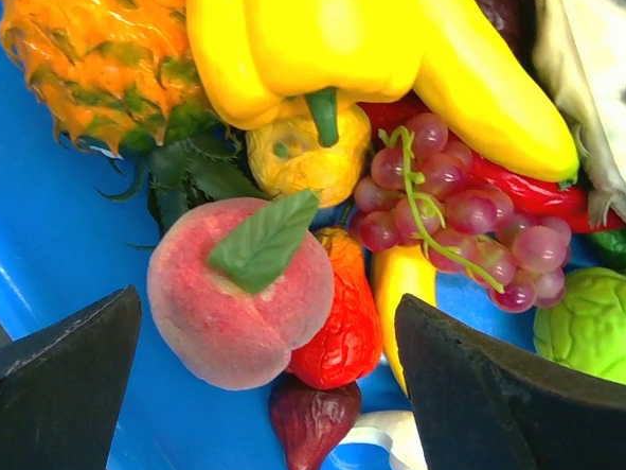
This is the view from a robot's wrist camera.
**Say the depth of the fuzzy pink toy peach at (233, 317). Report lengths in centimeters.**
about 15.0 cm

**Taking depth into account, what's the distance between the fuzzy pink toy peach at (233, 317) and the point at (370, 360)? Report lengths in centimeters.**
about 9.5 cm

**For this image, determine the depth of the point at (166, 263). Report lengths in centimeters.**
about 15.6 cm

**Work out which of the point at (370, 360) and the point at (70, 122) is closer to the camera.**
the point at (70, 122)

**Please report the distance between the lens and the point at (110, 413). Report lengths in centimeters.**
about 11.9 cm

**Give me the depth of the point at (362, 192). Report lengths in centimeters.**
about 20.9 cm

**The point at (554, 241) from the point at (166, 263), distance? Report lengths in centimeters.**
about 14.5 cm

